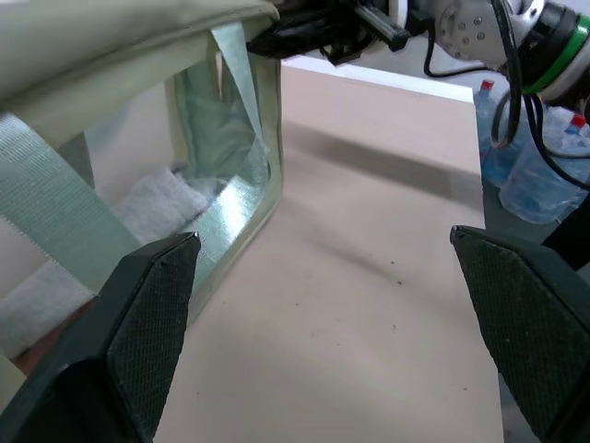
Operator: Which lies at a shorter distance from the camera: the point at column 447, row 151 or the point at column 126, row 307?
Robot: The point at column 126, row 307
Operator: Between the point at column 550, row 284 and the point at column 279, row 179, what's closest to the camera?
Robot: The point at column 550, row 284
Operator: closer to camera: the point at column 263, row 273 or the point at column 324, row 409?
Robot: The point at column 324, row 409
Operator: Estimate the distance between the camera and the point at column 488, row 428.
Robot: 18.3 cm
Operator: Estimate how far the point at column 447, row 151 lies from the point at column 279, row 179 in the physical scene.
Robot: 22.7 cm
